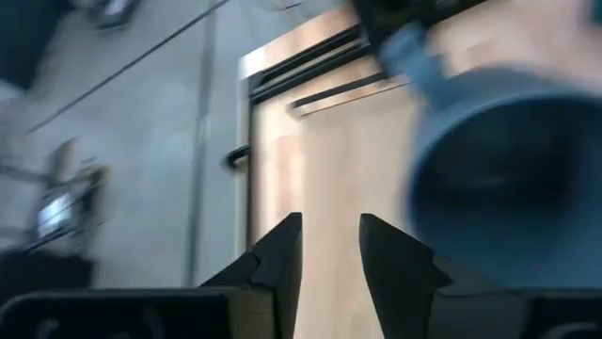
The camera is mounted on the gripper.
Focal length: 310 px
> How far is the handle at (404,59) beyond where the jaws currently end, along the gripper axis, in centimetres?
3.1
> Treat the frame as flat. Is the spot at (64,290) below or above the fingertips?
below
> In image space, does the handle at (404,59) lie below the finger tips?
no
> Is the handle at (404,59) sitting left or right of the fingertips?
right
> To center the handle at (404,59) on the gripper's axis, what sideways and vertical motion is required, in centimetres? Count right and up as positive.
[3.0, 5.6]
